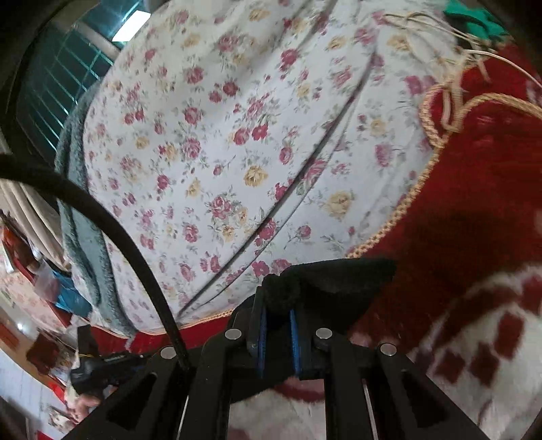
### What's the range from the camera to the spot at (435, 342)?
The estimated depth of the spot at (435, 342) from the camera is 109 mm.

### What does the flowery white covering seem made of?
Soft woven fabric

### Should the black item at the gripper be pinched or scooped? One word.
Pinched

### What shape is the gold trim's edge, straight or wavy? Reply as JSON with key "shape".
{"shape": "wavy"}

